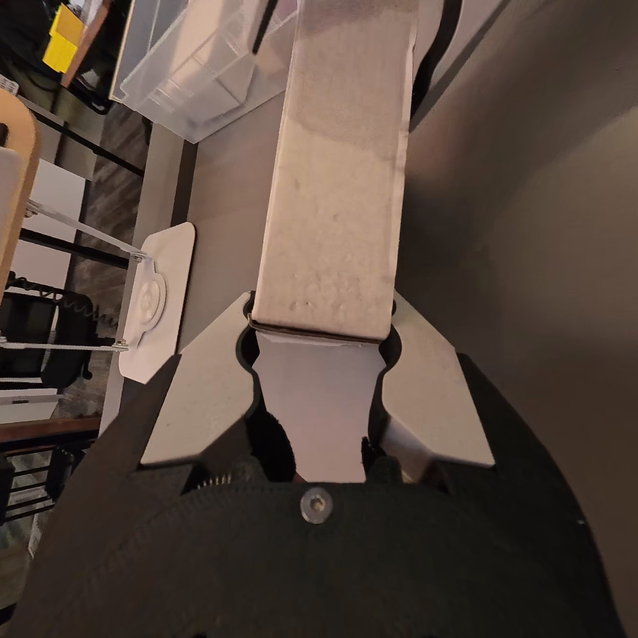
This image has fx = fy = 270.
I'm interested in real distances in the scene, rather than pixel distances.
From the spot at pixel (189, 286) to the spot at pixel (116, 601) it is 35 centimetres.
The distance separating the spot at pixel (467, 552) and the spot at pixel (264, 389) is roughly 21 centimetres.
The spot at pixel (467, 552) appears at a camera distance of 4 centimetres.
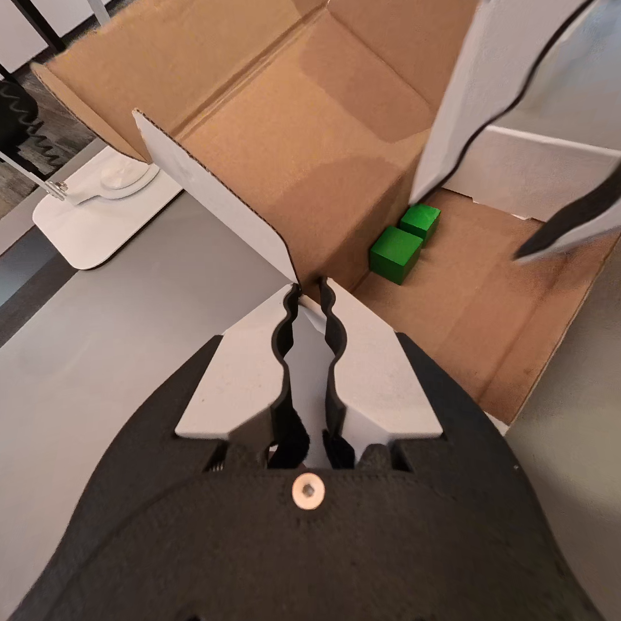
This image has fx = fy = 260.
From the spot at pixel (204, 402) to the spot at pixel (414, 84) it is 21 centimetres.
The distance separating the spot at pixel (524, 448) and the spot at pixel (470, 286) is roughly 10 centimetres.
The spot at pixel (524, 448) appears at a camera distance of 14 centimetres.
